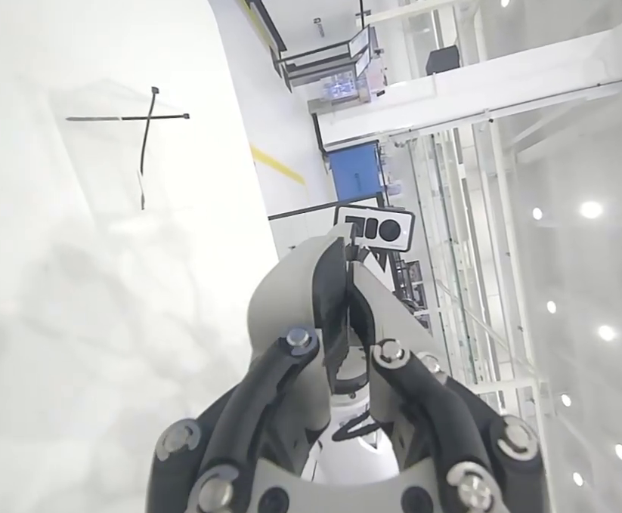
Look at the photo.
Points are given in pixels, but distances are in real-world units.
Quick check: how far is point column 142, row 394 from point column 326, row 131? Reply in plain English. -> Looks like 3.83 m.
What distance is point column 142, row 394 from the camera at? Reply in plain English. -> Its depth is about 0.27 m.
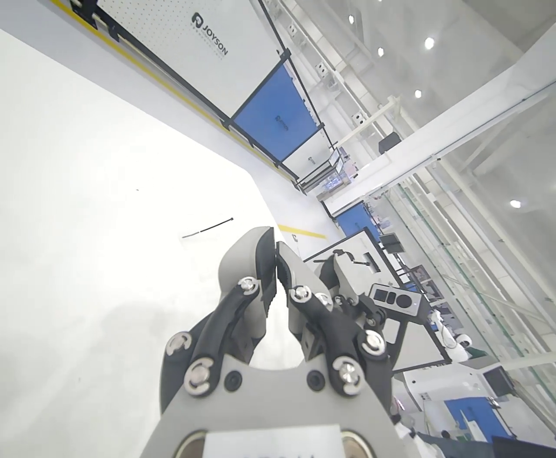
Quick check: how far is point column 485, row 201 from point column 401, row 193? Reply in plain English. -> Looks like 1.44 m.
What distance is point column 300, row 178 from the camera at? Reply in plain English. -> Its depth is about 3.56 m.
